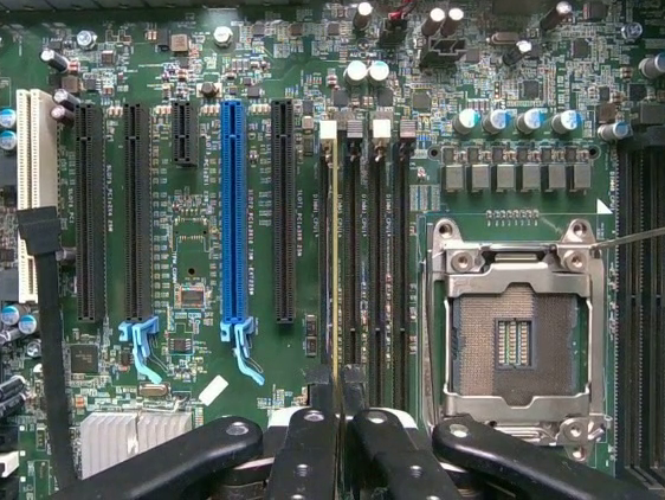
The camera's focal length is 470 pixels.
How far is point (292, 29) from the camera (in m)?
0.197
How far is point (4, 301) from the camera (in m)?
0.199
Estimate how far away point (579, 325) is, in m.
0.194
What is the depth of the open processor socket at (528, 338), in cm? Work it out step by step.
Real size: about 6.7 cm
Opposite edges: (445, 341), (603, 336)
Size in pixels = sqrt((603 - 445)^2 + (341 - 336)^2) = 158 px
Distance from the camera = focal length * real size / size in pixels = 470 * 6.7 / 158 = 19.9 cm
